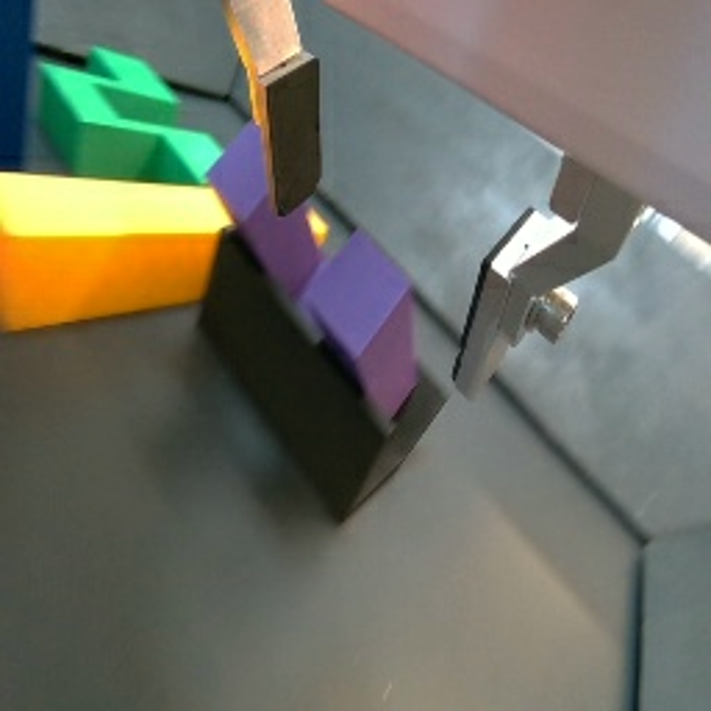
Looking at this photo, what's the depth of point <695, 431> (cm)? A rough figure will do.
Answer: 36 cm.
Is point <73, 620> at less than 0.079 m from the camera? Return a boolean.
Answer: False
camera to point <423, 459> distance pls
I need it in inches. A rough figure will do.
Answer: It's about 11 in away.
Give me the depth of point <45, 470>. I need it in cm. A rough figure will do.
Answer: It's roughly 16 cm from the lens.
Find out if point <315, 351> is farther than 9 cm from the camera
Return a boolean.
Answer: True
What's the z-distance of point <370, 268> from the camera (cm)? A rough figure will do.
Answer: 17 cm, roughly.
